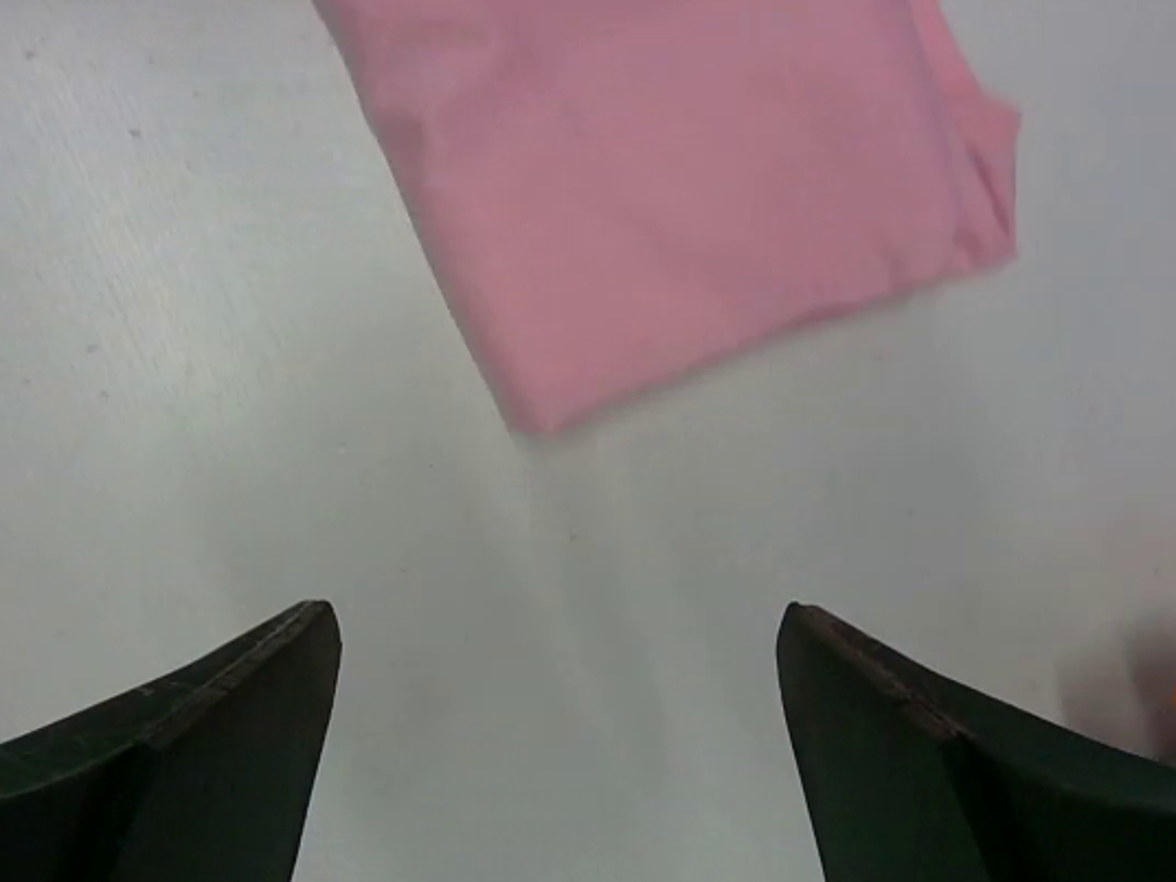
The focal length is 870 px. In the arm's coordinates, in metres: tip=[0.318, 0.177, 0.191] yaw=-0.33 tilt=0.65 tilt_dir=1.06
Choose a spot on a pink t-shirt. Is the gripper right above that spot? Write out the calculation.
Pink t-shirt: at (672, 174)
Spot straight below the gripper: (495, 447)
Gap right in the picture ≈ 0.068 m
Gap up in the picture ≈ 0.100 m
Picture right, in the arm's axes = (cos(yaw), sin(yaw)) = (cos(-0.33), sin(-0.33)) = (0.946, -0.324)
Picture up, in the arm's axes = (-sin(yaw), cos(yaw)) = (0.324, 0.946)
Move = gap right × picture right + gap up × picture up = 0.068 × (0.946, -0.324) + 0.100 × (0.324, 0.946) = (0.097, 0.073) m
Goal = tip + move = (0.318, 0.177) + (0.097, 0.073) = (0.415, 0.250) m
Distance to move = √(0.097² + 0.073²) = 0.121 m
Lined up (within 0.02 m)? 0.121 ≥ 0.02, so no
